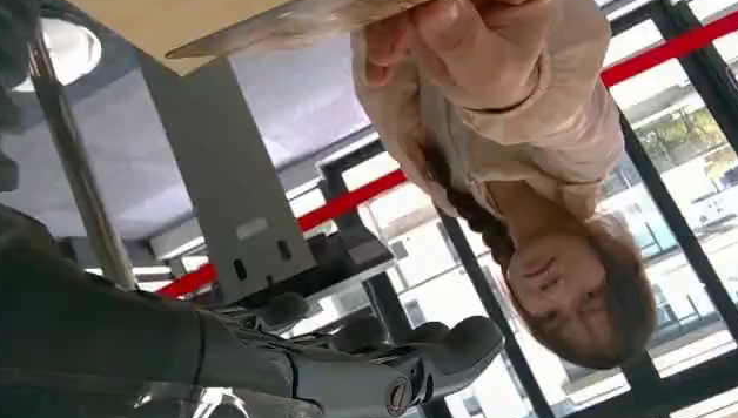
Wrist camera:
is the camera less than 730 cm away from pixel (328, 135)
Yes

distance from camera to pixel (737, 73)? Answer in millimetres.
3193

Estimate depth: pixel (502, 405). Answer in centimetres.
334

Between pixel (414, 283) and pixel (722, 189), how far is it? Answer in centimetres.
203

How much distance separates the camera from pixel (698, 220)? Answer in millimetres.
3173

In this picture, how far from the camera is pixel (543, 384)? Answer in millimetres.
3265

